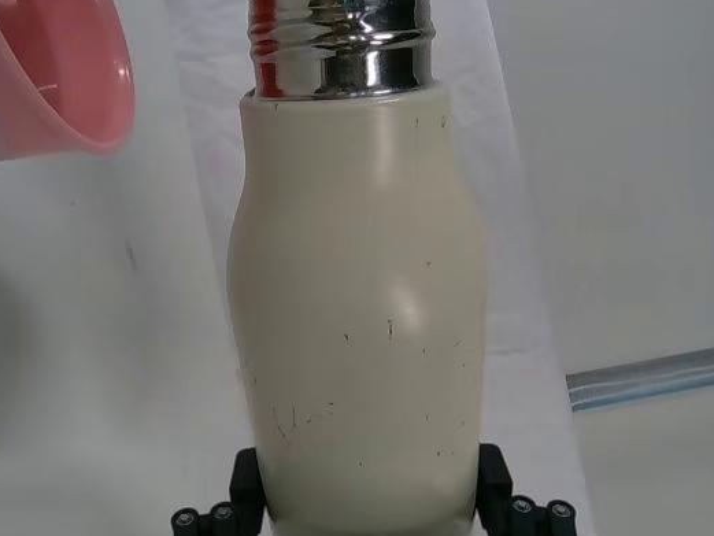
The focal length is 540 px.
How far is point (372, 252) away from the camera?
0.365ft

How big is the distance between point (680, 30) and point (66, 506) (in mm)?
794

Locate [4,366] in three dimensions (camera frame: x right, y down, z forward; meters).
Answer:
(-0.131, 0.037, 0.196)

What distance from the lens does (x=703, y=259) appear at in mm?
706

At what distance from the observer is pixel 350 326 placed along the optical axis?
0.378ft

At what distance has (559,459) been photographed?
52.8 cm

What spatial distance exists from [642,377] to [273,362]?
74.0 cm

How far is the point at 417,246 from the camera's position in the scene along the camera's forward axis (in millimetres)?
114

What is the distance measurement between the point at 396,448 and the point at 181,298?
29.4cm

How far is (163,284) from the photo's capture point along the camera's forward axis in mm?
362

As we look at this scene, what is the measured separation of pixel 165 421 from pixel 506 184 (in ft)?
1.265

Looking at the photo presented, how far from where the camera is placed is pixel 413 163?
11.1 centimetres

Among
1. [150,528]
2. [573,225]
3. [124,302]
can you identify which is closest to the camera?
[150,528]

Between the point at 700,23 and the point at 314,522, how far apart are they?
2.555ft

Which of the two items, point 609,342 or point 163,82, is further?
point 609,342

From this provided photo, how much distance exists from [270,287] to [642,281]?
2.340ft

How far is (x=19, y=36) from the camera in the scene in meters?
0.147

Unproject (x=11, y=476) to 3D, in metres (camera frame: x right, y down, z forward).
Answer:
(-0.124, 0.075, 0.187)

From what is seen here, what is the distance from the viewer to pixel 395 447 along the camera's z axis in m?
0.129

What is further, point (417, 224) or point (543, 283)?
point (543, 283)

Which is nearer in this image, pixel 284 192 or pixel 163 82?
pixel 284 192

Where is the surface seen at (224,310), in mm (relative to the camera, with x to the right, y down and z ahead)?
(-118, 38, 476)

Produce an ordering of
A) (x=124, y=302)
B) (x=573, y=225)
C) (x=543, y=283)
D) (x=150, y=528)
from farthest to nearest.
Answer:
(x=573, y=225)
(x=543, y=283)
(x=124, y=302)
(x=150, y=528)
